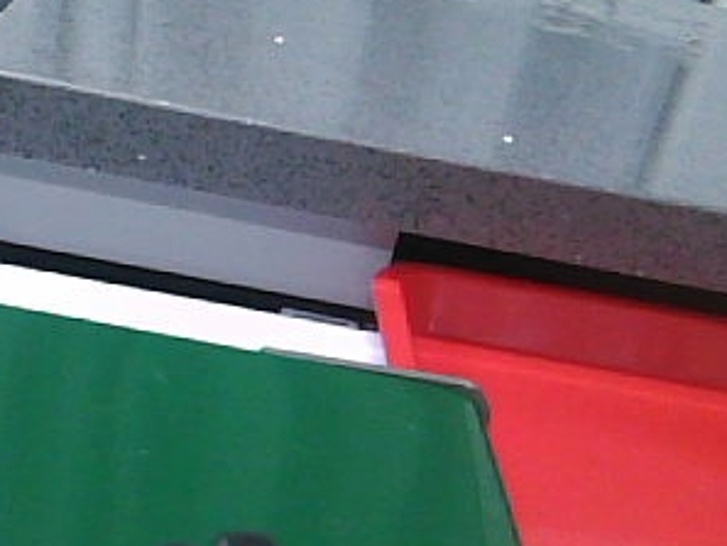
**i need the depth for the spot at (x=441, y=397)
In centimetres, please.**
The depth is 38.6cm.

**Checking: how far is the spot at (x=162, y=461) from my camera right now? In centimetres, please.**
The depth is 31.9cm.

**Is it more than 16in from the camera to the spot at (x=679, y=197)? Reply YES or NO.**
YES

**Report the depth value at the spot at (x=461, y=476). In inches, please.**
Depth: 13.7in.

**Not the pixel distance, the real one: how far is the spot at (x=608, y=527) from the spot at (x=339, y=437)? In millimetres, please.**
Straight line: 153mm.

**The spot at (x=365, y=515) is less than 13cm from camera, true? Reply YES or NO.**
NO

